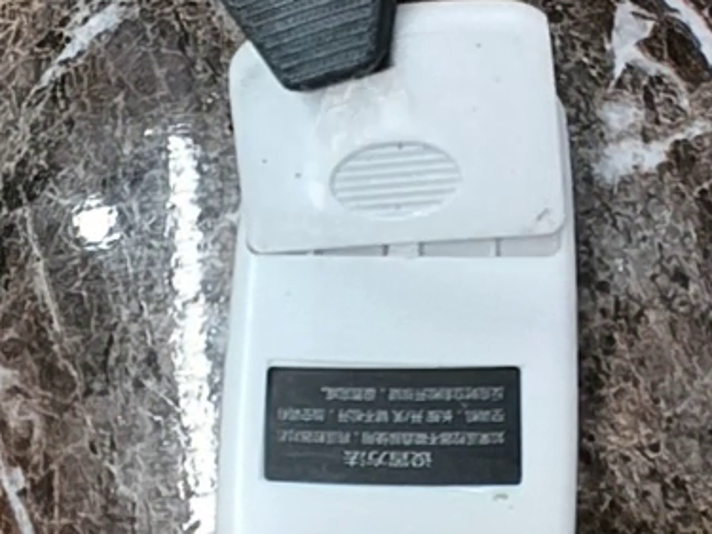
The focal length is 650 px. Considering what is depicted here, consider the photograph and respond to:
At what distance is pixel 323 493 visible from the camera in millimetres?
88

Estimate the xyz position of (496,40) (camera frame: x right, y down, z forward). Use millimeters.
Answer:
(20, -32, 87)

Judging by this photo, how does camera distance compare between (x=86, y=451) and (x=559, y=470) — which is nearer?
(x=559, y=470)

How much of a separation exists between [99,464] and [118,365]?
1.9 centimetres

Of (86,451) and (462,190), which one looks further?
(86,451)

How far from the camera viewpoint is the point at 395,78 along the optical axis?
0.090 m

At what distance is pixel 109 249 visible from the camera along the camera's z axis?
124 mm

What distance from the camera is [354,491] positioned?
8.8cm

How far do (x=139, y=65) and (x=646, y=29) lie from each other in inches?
4.36

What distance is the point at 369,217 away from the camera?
95 mm

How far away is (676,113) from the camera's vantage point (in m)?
0.115

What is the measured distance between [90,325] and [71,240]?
0.019 meters

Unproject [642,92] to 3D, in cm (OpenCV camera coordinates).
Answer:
(5.7, -3.4, 11.7)

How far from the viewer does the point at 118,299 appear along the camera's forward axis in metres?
0.121

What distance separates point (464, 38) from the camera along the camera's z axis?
88mm

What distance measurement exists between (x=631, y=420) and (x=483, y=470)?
0.033 metres

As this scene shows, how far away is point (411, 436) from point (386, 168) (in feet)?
0.125

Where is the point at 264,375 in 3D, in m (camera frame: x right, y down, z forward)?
(-0.013, 0.016, 0.094)

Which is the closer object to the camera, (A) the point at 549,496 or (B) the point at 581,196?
(A) the point at 549,496

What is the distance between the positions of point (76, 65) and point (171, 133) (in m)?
0.035

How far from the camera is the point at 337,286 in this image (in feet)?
0.317
